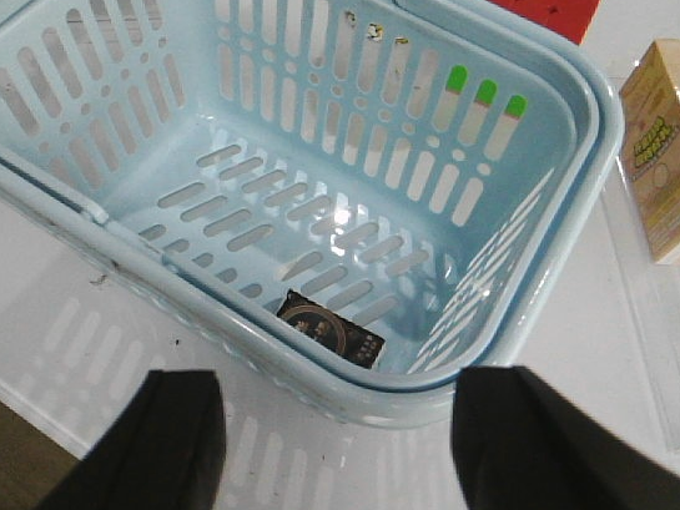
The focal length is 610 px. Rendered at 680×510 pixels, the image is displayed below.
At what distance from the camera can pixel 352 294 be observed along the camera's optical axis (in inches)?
17.59

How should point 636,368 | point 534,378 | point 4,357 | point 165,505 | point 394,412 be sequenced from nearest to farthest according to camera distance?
point 165,505 < point 534,378 < point 394,412 < point 4,357 < point 636,368

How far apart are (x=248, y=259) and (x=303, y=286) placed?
0.046 metres

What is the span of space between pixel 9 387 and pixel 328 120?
0.931 ft

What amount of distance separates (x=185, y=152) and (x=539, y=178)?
0.279m

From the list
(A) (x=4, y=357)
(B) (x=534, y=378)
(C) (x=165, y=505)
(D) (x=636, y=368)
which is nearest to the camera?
(C) (x=165, y=505)

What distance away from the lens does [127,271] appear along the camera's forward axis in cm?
25.1

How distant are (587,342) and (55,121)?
1.283ft

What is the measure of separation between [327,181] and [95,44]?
0.636 ft

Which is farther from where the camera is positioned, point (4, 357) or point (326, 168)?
point (326, 168)

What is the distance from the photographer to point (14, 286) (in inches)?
17.12

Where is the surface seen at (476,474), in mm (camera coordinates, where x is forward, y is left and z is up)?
(101, -22, -35)

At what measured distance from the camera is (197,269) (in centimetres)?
25.0

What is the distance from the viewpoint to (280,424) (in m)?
0.408

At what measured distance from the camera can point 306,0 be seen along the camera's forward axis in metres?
0.379

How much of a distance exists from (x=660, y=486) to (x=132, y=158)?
1.460 ft

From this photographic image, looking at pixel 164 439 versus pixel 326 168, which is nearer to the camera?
pixel 164 439

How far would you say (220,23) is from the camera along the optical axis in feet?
1.424

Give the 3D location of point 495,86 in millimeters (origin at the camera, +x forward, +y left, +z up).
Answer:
(352, -89, 96)

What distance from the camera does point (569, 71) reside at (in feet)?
1.052

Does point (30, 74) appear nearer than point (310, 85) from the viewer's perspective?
Yes

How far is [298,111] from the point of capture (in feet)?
1.509

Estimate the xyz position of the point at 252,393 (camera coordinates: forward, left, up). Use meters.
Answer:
(0.415, 0.059, -0.094)
